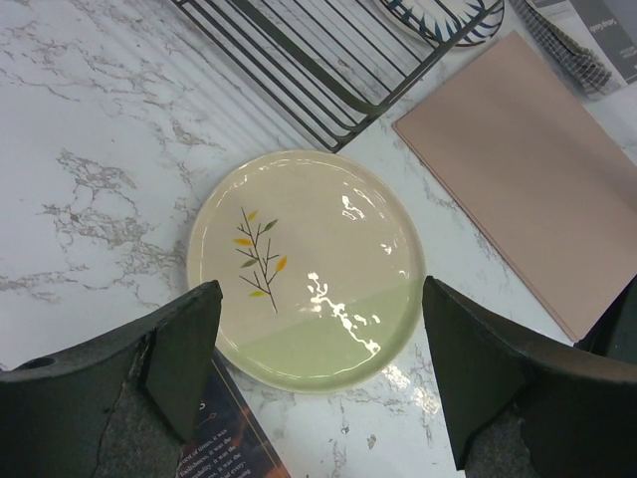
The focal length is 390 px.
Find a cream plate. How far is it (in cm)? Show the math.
Pixel: (309, 243)
Edge pixels: (257, 160), (359, 381)
Size in pixels = sqrt((359 - 257)**2 + (381 - 160)**2) = 243 px
Physical size ~ 21.0 cm
Depth = focal length * physical size / size in pixels = 390 * 21.0 / 243 = 33.7 cm
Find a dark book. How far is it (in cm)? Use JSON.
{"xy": [231, 447], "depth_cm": 27.0}
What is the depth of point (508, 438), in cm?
7.9
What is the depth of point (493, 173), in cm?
43.4
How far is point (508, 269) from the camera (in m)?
0.413
